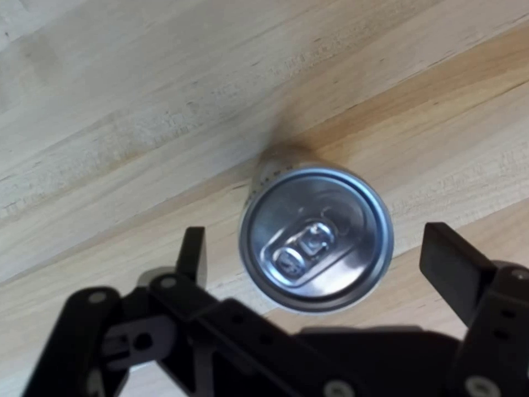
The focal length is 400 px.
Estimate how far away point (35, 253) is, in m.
0.290
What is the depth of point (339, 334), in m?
0.098
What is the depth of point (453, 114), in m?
0.256
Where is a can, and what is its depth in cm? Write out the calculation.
Position in the image: (316, 230)
Endpoints: (280, 305), (345, 169)
Apparent span = √((345 − 280)² + (305 − 169)²) = 151 px
Physical span ≈ 6.0 cm
Depth = focal length × physical span / apparent span = 400 × 6.0 / 151 = 15.9 cm
